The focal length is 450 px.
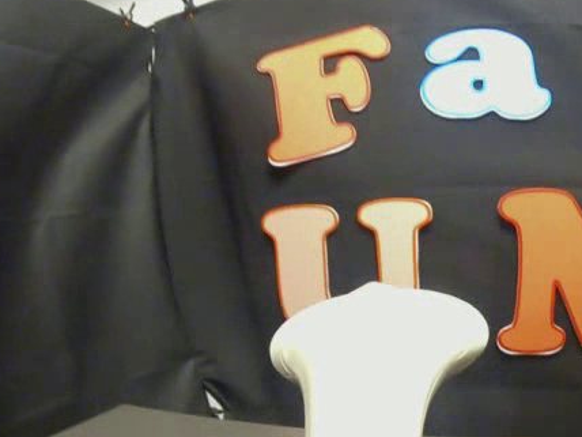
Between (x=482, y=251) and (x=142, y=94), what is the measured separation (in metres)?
1.029

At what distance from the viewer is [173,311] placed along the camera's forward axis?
3.734ft

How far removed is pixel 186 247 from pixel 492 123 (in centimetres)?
81.2

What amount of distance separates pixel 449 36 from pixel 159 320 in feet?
3.513

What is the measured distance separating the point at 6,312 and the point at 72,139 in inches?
19.02

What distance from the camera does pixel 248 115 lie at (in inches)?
45.12

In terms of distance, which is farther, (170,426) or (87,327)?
(87,327)

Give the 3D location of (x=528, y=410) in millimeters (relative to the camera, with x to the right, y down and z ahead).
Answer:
(435, 384, 656)

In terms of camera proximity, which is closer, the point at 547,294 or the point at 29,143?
the point at 547,294

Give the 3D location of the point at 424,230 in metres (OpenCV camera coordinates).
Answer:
(0.269, 0.022, 0.880)

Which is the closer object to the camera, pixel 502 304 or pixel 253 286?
pixel 502 304

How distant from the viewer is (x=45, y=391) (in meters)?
0.754

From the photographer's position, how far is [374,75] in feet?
3.301

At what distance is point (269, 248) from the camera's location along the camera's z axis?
3.558 feet

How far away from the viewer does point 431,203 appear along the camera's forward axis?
0.885 m

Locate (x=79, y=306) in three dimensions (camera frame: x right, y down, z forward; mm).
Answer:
(-475, 191, 898)

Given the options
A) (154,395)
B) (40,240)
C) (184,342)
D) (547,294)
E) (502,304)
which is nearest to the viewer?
(547,294)

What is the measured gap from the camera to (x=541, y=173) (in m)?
0.785

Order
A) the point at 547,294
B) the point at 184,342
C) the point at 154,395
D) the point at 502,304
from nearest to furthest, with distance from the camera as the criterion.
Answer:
the point at 547,294
the point at 502,304
the point at 154,395
the point at 184,342

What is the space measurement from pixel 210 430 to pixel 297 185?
0.699 metres

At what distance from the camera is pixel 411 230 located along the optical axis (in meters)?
0.888

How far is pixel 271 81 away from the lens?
3.712 feet

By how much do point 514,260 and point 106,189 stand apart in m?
0.937
